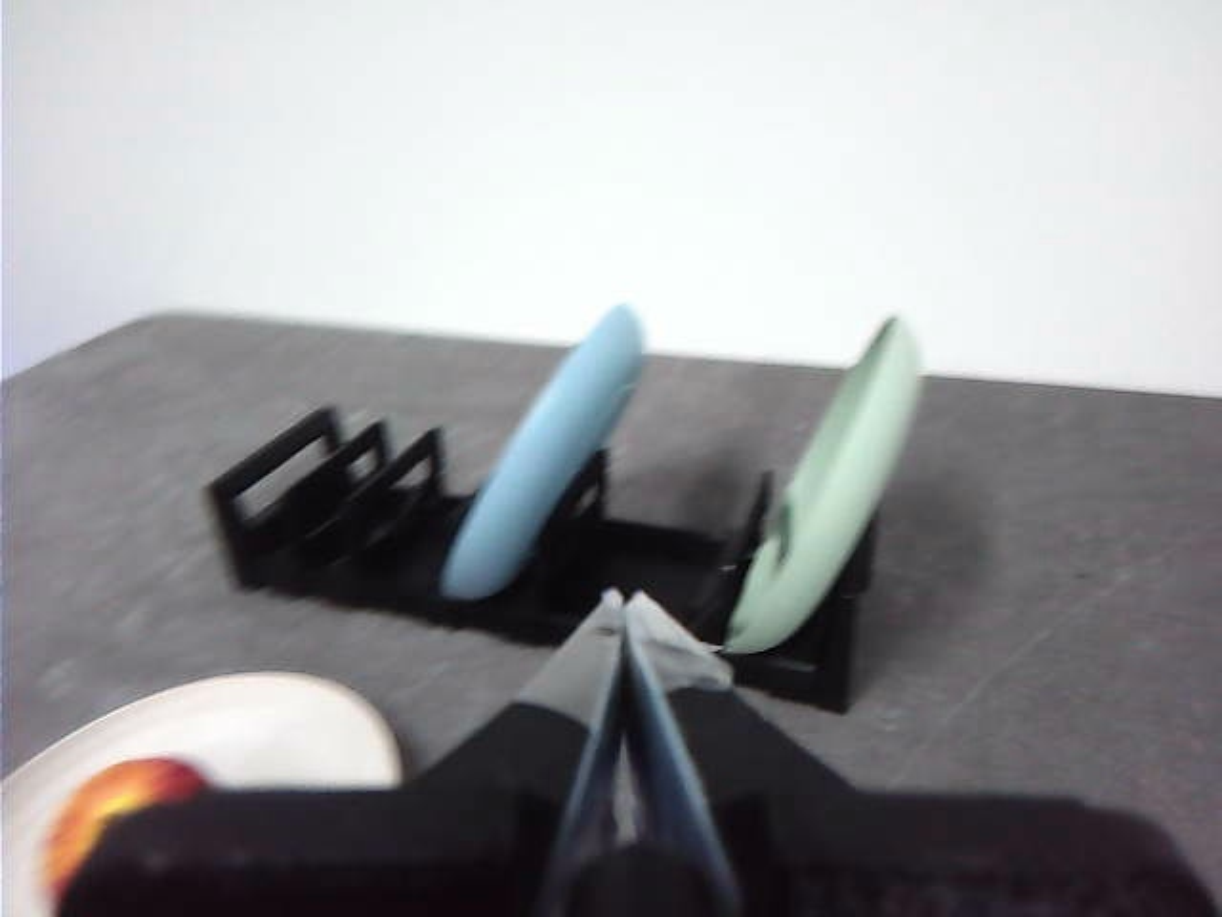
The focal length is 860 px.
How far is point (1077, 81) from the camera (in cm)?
64.7
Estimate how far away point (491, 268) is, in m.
0.892
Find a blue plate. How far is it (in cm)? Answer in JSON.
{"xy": [556, 449], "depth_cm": 41.9}
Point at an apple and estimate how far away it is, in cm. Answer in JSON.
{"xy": [115, 791], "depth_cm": 35.1}
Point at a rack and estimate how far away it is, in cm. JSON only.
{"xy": [346, 505], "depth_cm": 51.7}
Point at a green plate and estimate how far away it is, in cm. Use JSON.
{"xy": [831, 488], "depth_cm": 38.2}
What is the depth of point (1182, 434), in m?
0.679
